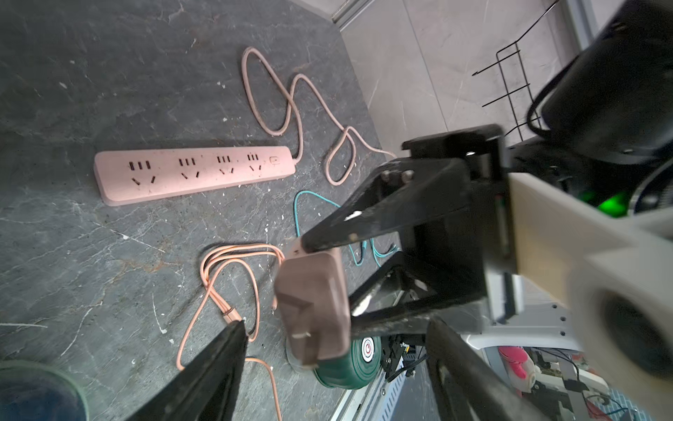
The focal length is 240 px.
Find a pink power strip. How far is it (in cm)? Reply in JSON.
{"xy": [136, 176], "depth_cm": 22.3}
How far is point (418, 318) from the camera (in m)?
0.114
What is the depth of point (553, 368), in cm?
67.1
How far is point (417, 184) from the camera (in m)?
0.105
